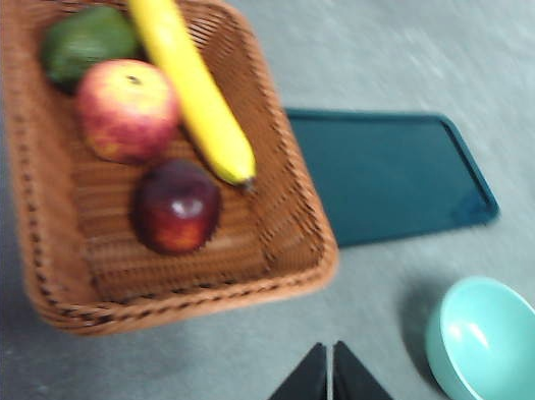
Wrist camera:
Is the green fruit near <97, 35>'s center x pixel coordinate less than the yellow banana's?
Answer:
yes
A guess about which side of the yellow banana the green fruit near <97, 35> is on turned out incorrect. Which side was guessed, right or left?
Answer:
right
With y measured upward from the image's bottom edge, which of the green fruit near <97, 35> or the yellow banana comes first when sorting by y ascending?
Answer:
the yellow banana
